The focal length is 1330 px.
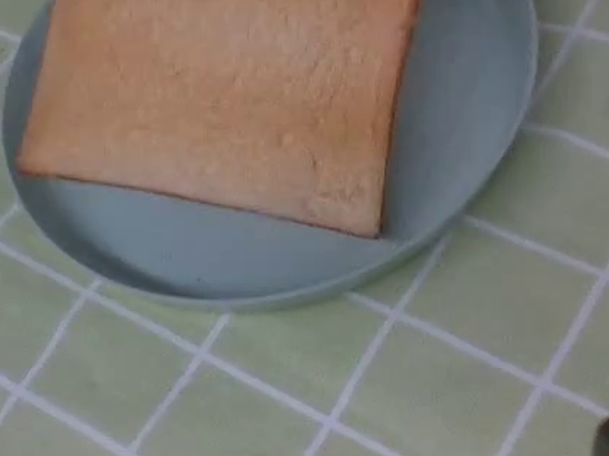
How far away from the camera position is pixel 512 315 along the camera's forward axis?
0.411 metres

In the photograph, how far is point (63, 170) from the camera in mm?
457

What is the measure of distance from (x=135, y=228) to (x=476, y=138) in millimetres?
117

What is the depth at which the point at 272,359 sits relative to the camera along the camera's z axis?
16.56 inches

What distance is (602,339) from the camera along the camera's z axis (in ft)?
1.317

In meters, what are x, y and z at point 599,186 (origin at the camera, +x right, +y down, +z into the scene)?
(0.091, -0.013, 0.428)

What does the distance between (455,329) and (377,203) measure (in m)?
0.046

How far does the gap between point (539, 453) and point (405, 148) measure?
0.111m

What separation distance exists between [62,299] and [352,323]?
102mm

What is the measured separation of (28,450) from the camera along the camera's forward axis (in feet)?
1.384

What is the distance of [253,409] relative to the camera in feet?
1.354

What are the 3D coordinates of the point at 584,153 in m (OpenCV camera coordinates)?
(0.088, -0.024, 0.436)

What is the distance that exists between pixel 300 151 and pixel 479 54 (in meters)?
0.072

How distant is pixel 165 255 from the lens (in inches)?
17.51

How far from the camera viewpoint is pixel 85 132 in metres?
0.452

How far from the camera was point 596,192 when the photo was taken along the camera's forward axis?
42.8cm

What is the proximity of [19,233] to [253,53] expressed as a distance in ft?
0.361

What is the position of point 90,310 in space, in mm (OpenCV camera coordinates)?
(-72, 28, 445)
